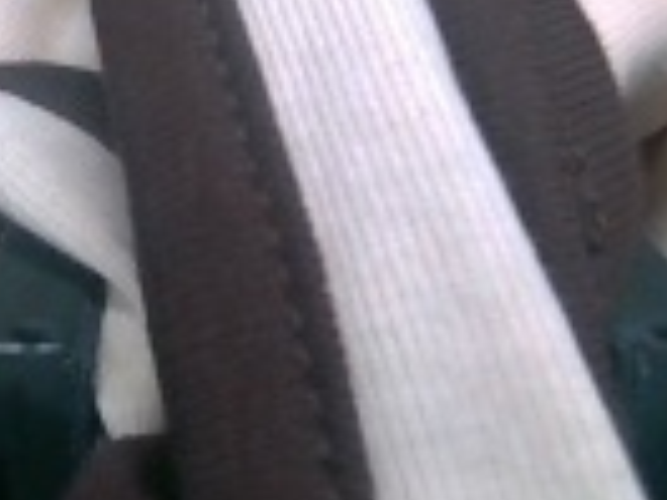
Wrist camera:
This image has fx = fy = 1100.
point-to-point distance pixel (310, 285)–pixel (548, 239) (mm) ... 18
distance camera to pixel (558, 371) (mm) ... 66
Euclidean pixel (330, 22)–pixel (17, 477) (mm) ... 37
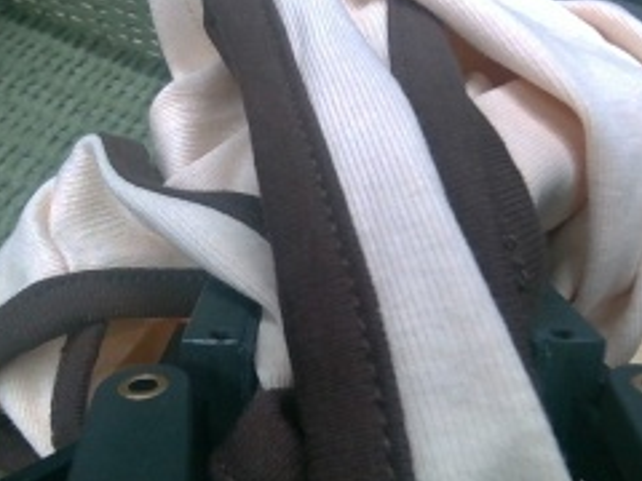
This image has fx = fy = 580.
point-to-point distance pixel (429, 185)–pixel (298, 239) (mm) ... 17
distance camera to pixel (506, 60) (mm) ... 85
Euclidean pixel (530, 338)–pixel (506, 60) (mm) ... 40
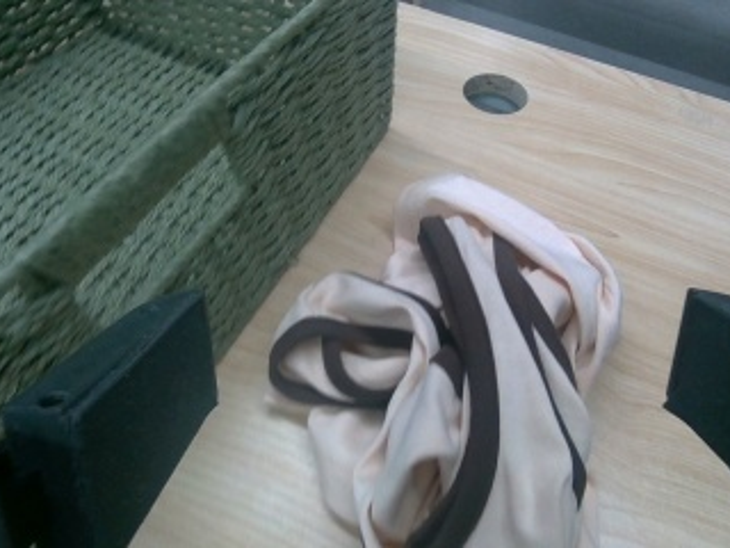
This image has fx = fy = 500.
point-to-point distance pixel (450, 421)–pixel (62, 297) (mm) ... 127
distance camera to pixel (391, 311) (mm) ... 213
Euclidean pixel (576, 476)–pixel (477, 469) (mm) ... 32
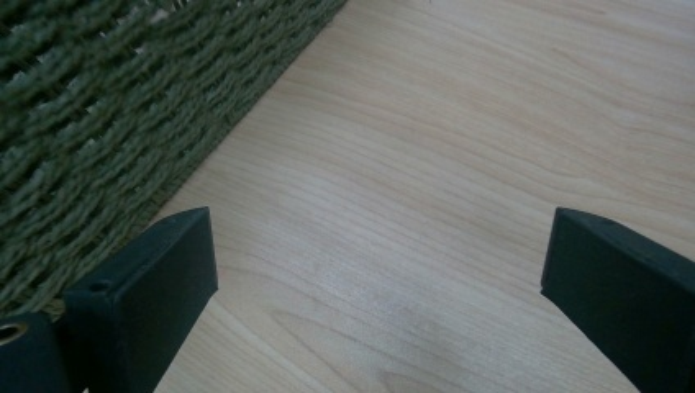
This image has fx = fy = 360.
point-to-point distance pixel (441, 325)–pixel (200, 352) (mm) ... 98
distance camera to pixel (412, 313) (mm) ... 149
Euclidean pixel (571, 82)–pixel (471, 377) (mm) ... 183
